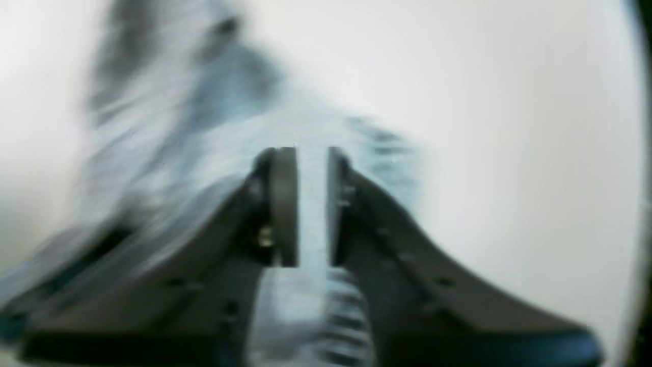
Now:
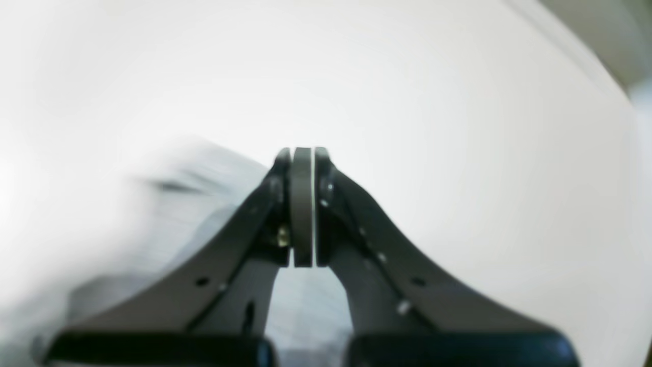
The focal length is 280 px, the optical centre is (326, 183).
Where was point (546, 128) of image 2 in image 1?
[567, 21]
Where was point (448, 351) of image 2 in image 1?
on the gripper
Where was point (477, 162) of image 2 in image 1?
[497, 49]
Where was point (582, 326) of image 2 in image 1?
[571, 221]
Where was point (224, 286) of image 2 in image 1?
on the gripper
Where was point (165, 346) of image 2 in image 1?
on the gripper
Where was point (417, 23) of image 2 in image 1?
out of view
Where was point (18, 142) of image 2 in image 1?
out of view
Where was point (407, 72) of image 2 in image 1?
out of view
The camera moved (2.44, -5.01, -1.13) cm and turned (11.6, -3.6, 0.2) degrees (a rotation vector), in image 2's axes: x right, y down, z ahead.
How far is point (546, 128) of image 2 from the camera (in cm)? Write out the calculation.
Same point in image 1: (567, 21)
Lens distortion: small
Corrected for the turn = (567, 21) rotated by (-11.6, 3.6, -0.2) degrees = (574, 82)
Shift in y = 82 - 128 = -46 px
Pixels from centre = 82 - 183 = -101 px
Depth = (focal length * move down - pixels from centre * move ahead) / shift = (280 * (-5.01) - (-101) * (-1.13)) / (-46) = (-1402.8 - 114.13) / (-46) = -1516.93 / (-46) = 33.0 cm
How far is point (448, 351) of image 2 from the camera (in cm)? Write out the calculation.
Same point in image 1: it moves with the camera, so can't triangulate
Depth by eye ≈ 3.7 cm
